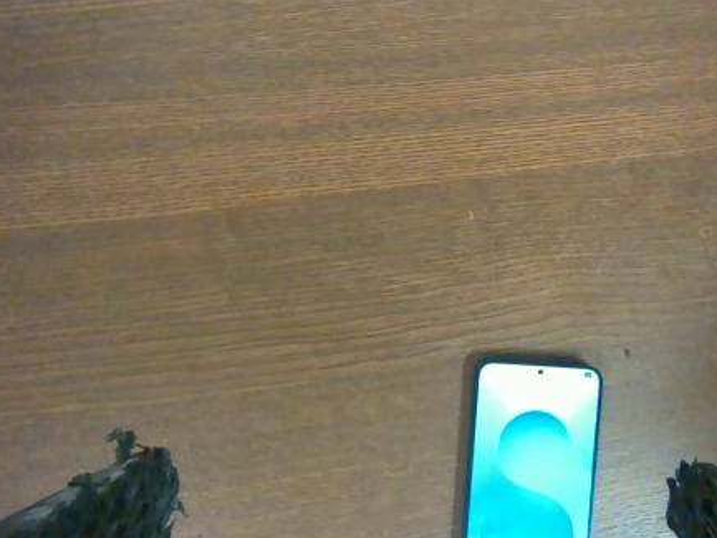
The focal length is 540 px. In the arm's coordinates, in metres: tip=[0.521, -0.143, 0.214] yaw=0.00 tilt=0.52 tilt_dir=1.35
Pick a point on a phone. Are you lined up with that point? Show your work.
Phone: at (530, 475)
Where the gripper would land: (386, 373)
Offset right in the image: about 0.085 m
Offset up in the image: about -0.060 m
Image right, in the arm's axes = (cos(yaw), sin(yaw)) = (cos(0.00), sin(0.00)) = (1.000, 0.000)
Image up, in the arm's axes = (-sin(yaw), cos(yaw)) = (0.000, 1.000)
Move = offset right * image right + offset up * image up = 0.085 * (1.000, 0.000) + (-0.060) * (0.000, 1.000) = (0.085, -0.060) m
New position = tip + move = (0.521, -0.143) + (0.085, -0.060) = (0.606, -0.203) m
Distance to move = sqrt(0.085^2 + (-0.060)^2) = 0.104 m
Lined up (within 0.02 m)? 0.104 >= 0.02, so no
